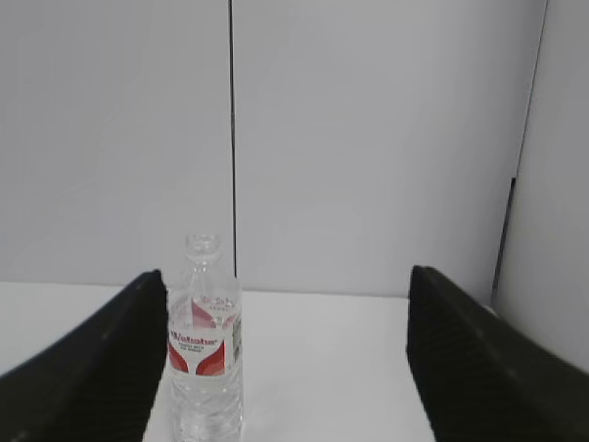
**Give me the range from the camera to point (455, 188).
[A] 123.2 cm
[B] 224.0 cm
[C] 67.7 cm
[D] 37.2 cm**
[C] 67.7 cm

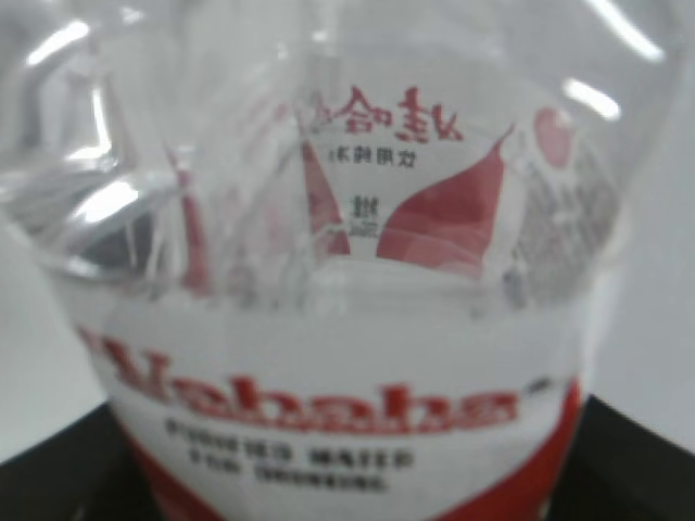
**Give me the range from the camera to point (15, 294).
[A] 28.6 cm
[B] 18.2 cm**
[A] 28.6 cm

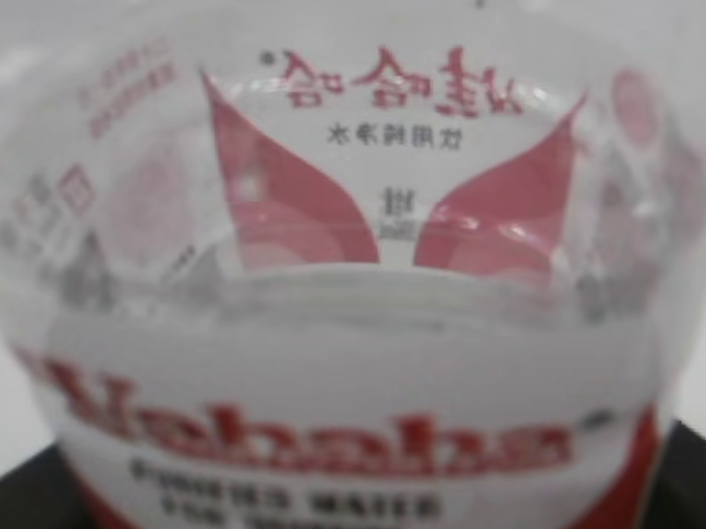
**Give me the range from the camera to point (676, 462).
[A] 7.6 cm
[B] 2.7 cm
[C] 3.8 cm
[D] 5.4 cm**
[A] 7.6 cm

